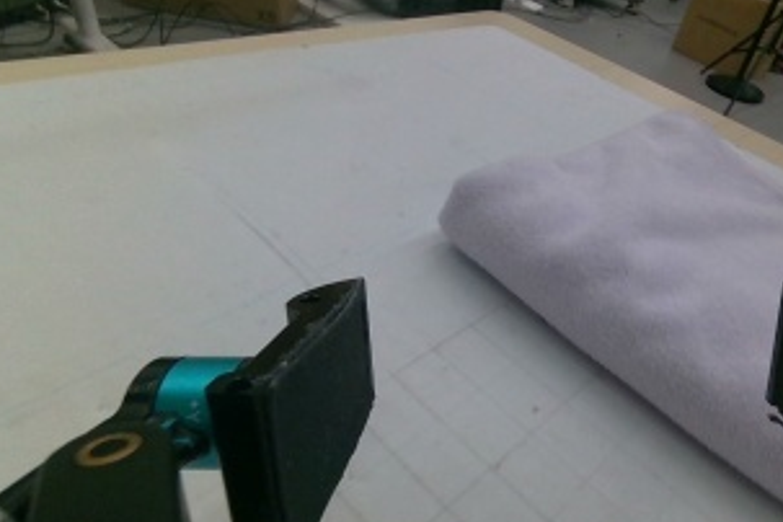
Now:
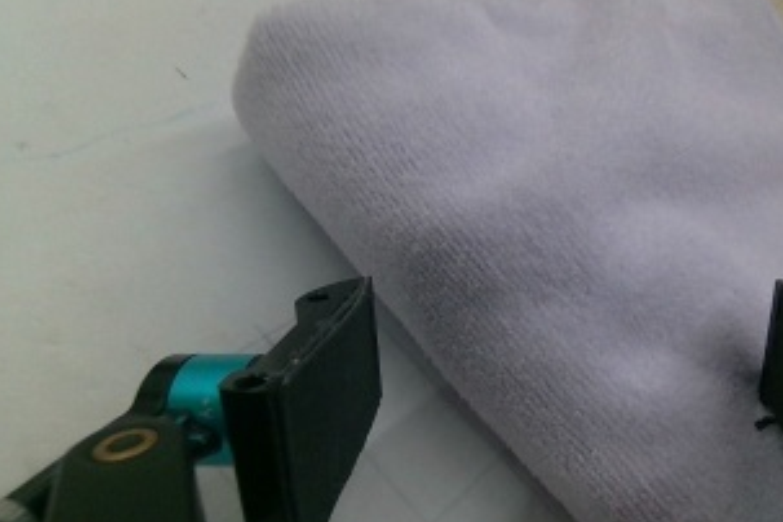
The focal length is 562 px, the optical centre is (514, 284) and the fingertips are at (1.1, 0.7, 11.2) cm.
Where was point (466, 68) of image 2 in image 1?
[554, 189]
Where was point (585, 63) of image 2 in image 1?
[611, 181]
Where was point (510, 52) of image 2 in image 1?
[573, 181]
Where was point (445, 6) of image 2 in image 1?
[539, 163]
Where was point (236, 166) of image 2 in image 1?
[440, 254]
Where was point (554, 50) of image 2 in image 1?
[594, 178]
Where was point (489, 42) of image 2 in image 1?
[562, 177]
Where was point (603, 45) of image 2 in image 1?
[619, 172]
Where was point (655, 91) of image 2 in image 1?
[649, 191]
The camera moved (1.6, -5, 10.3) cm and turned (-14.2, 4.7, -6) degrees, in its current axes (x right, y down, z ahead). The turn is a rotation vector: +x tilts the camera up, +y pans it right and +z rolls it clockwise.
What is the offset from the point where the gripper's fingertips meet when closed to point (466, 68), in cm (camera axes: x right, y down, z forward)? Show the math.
Same point in image 1: (554, 189)
Lens distortion: small
With the camera's turn undone = (554, 189) rotated by (14.2, -4.7, 6) degrees = (527, 40)
Shift in x = 527 - 466 = 61 px
Pixels from centre = 527 - 514 = 13 px
Depth = (focal length · move right - pixels from centre · move ahead) / shift = (562 · 1.6 - 13 · 10.3) / 61 = (899.2 - 133.9) / 61 = 765.3 / 61 = 12.5 cm
Right of the camera = (x - centre x) · depth / focal length = (466 - 514) · 12.5 / 562 = -1.1 cm
Down from the camera = (y - centre y) · depth / focal length = (68 - 284) · 12.5 / 562 = -4.8 cm
From the fingertips = (right, down, depth) - fingertips = (-1.1, -4.8, 12.5) - (1.1, 0.7, 11.2) = (-2.2, -5.5, 1.3) cm
Between the fingers? no
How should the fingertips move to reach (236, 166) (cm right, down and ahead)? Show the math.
Same point in image 1: (440, 254)
Lens distortion: small
With the camera's turn undone = (440, 254) rotated by (14.2, -4.7, 6) degrees = (399, 97)
Shift in x = 399 - 236 = 163 px
Pixels from centre = 399 - 514 = -115 px
Depth = (focal length · move right - pixels from centre · move ahead) / shift = (562 · 1.6 - (-115) · 10.3) / 163 = (899.2 - (-1184.5)) / 163 = 2083.7 / 163 = 12.8 cm
Right of the camera = (x - centre x) · depth / focal length = (236 - 514) · 12.8 / 562 = -6.3 cm
Down from the camera = (y - centre y) · depth / focal length = (166 - 284) · 12.8 / 562 = -2.7 cm
From the fingertips = (right, down, depth) - fingertips = (-6.3, -2.7, 12.8) - (1.1, 0.7, 11.2) = (-7.4, -3.4, 1.6) cm
Between the fingers? no
